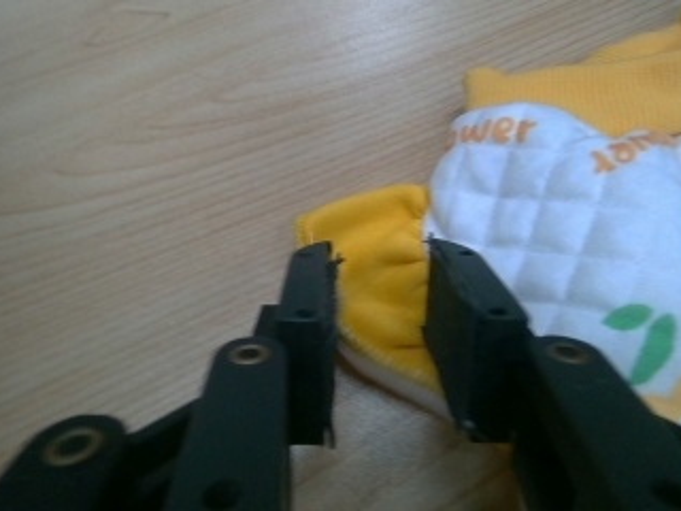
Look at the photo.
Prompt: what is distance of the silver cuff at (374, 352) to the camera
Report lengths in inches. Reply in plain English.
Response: I don't see any silver cuff in this image.

Prompt: Find a thin yellow sleeve cuff and give the pixel.
Response: (379, 279)

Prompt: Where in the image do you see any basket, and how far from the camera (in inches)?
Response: I can't find the basket in this picture.

